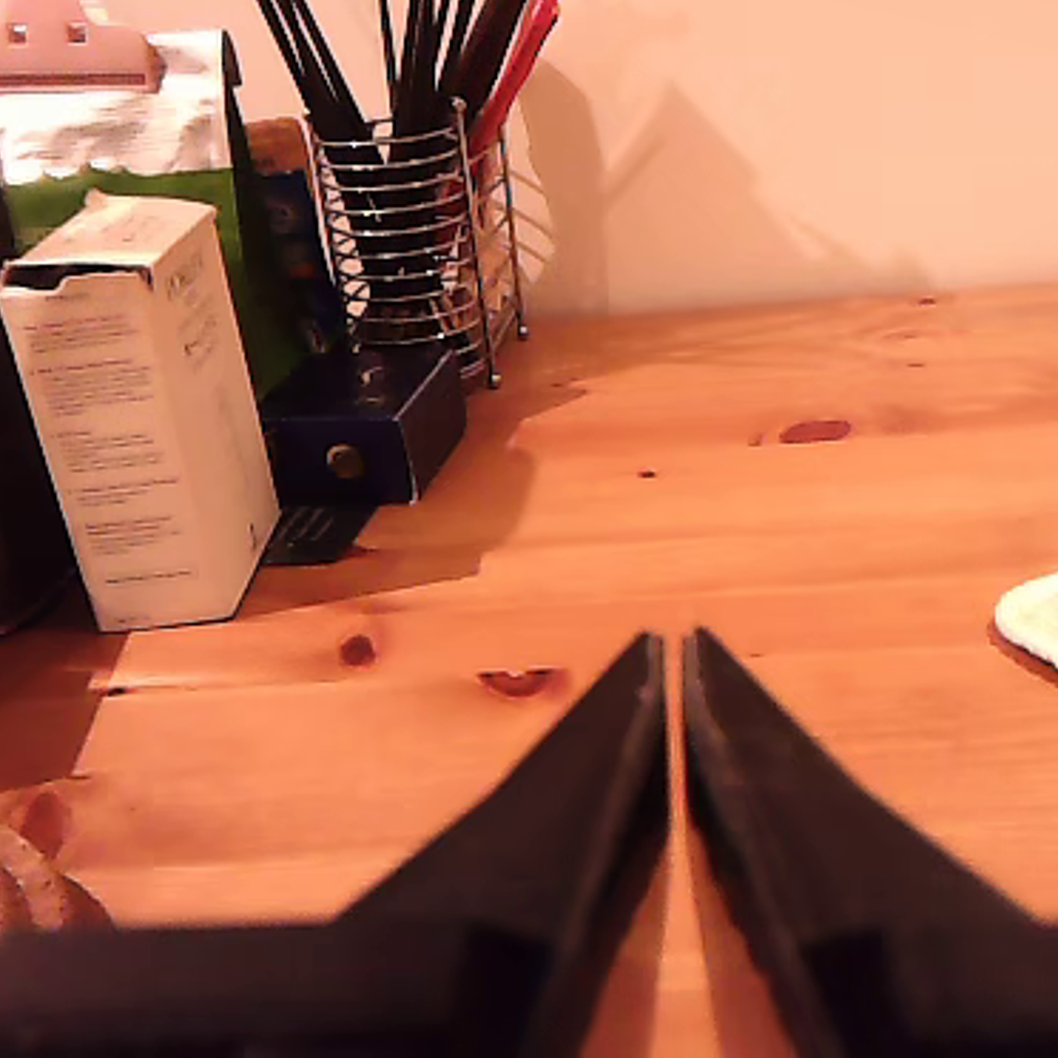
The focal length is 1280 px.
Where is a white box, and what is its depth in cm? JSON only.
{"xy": [118, 311], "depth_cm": 48.1}
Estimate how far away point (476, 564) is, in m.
0.54
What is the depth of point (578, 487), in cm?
58.9
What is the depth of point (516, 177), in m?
0.86
